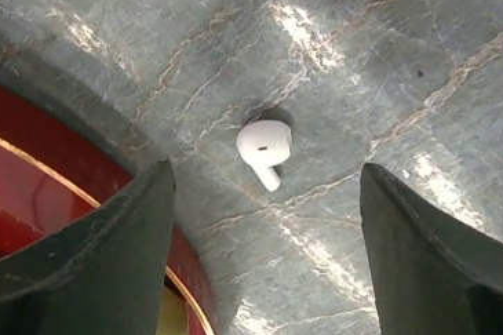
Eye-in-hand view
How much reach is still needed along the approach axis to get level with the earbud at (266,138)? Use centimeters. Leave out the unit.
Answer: 2.1
